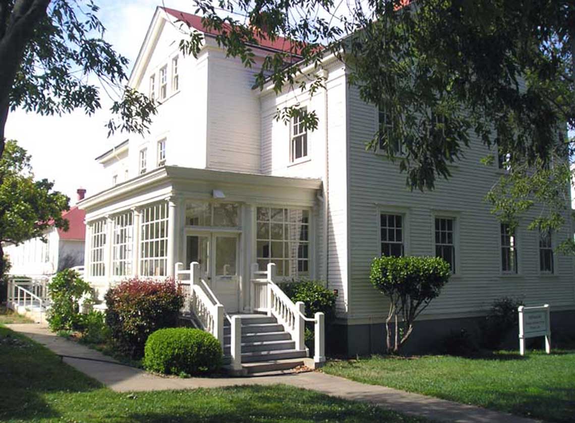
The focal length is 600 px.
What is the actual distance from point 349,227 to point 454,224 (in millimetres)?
4414

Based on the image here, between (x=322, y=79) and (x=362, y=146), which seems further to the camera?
(x=362, y=146)

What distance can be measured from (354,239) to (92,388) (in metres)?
7.91

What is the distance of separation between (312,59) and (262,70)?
3.14ft

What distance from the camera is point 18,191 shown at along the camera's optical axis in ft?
92.4

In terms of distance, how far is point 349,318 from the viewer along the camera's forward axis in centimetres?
1545

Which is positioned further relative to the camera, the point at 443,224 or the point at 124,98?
the point at 443,224

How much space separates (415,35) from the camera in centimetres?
991

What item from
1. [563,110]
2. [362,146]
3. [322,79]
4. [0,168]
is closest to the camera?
[322,79]

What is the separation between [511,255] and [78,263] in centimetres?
3157

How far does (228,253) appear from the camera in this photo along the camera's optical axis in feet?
52.9

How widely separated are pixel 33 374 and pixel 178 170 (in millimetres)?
5721

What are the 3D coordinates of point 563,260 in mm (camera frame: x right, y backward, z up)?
(10052, -21766, -1781)

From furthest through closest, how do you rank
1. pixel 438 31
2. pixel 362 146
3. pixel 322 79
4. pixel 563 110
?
pixel 362 146 > pixel 563 110 > pixel 322 79 > pixel 438 31

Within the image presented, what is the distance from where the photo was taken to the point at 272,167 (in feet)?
62.5

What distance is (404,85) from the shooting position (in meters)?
10.9

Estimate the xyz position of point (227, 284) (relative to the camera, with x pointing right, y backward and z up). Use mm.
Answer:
(-1590, -15906, -1932)

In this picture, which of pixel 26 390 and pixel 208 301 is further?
pixel 208 301

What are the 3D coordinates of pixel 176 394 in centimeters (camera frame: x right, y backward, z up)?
(-186, -1005, -307)

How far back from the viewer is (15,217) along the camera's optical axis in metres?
27.9

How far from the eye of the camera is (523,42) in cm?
951

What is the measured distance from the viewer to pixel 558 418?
8.99m

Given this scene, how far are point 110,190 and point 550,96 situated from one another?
12642 mm
